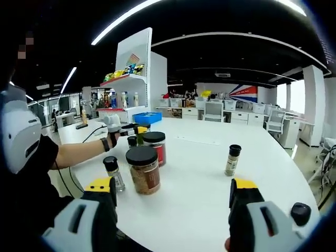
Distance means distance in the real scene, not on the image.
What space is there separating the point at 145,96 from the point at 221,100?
171.5 centimetres

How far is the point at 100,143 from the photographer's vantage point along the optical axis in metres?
0.421

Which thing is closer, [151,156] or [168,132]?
[151,156]

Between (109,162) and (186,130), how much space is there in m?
0.688

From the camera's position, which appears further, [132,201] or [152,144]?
[152,144]

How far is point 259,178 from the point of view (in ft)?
0.903

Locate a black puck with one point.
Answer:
(300, 213)

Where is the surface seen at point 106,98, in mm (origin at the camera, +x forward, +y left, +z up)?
(1362, 974, 414)

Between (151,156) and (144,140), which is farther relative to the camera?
(144,140)

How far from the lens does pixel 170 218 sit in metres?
0.192

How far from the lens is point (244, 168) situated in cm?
35.2

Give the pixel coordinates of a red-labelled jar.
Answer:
(154, 148)

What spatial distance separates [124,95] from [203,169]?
3.718 feet

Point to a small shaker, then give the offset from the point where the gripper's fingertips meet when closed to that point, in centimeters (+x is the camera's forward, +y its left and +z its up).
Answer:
(113, 172), offset (12.0, 17.1, -6.8)

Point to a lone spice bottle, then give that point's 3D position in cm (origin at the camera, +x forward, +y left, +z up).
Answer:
(232, 160), at (31.3, -19.4, -11.1)

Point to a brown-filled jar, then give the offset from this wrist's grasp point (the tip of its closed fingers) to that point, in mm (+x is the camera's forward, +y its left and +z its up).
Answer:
[143, 170], offset (120, 82, -53)

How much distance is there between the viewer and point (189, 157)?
47.8cm

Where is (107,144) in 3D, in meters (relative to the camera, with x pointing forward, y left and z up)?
(0.445, 0.306, -0.085)

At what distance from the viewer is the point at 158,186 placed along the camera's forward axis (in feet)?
0.954

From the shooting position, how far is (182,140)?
661 mm

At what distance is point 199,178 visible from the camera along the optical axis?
1.107ft

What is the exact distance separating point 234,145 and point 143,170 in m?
0.291
